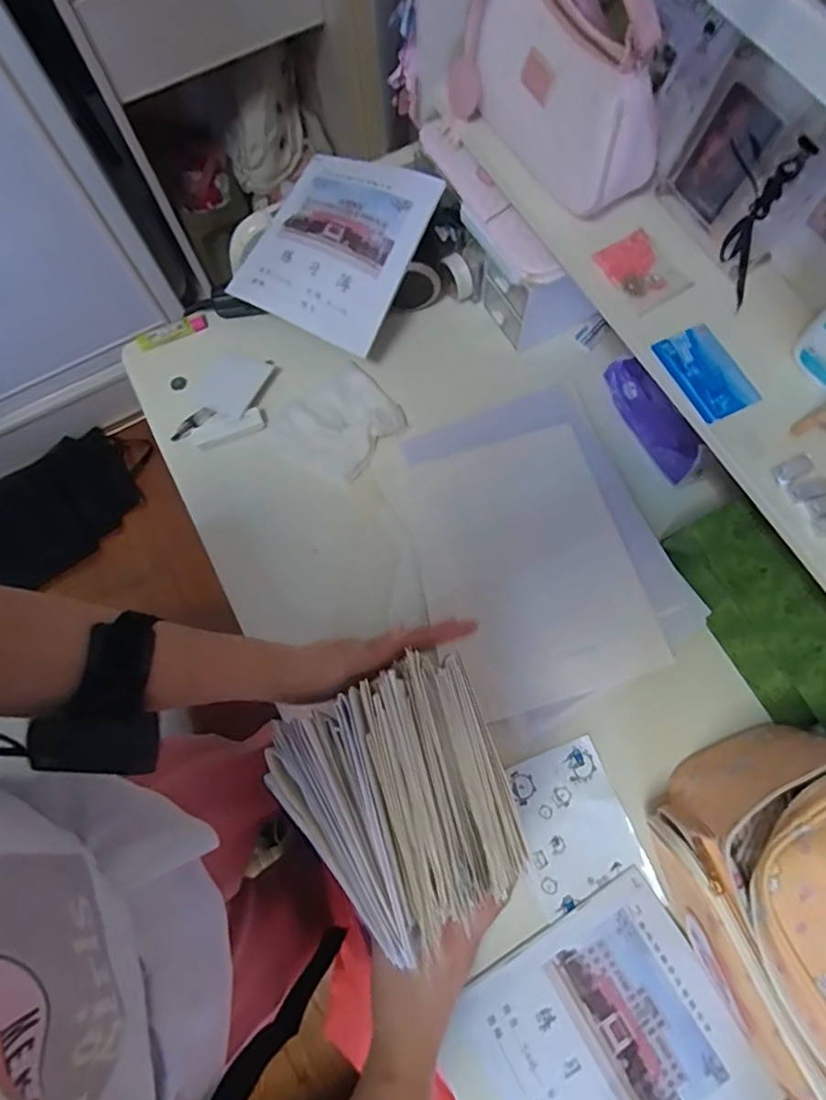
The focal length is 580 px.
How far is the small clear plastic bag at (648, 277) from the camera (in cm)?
51.3
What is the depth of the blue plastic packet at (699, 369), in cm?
48.5
